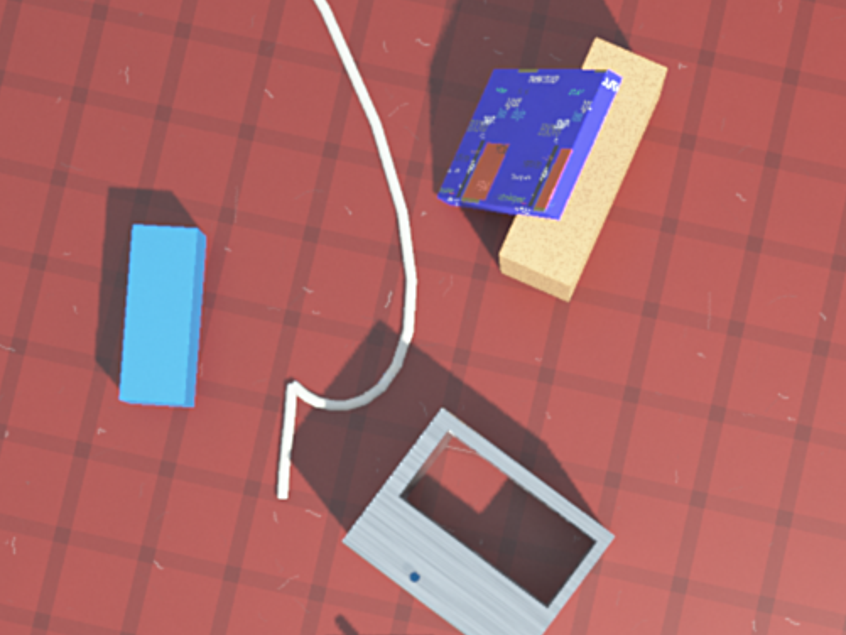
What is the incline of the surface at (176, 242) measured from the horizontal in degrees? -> 0°.
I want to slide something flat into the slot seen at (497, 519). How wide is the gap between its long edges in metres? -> 0.05 m.
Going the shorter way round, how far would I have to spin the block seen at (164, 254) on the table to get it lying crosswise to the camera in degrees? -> 86°.
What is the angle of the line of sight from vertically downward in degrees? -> 7°.
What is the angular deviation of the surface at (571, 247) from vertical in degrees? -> 90°.
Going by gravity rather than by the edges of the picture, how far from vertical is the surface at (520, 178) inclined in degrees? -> 30°.
